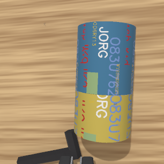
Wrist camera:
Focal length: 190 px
- How far away from the viewer does the battery @ 104,81 sit?
- 9.3cm
- What distance is the hex key @ 53,154 from the camera at?
- 13.0cm
- Which lies at the greater depth: the point at 162,1 or the point at 128,30?
- The point at 162,1
- Tell which is farther away: the point at 120,13 or the point at 1,155.
- The point at 1,155
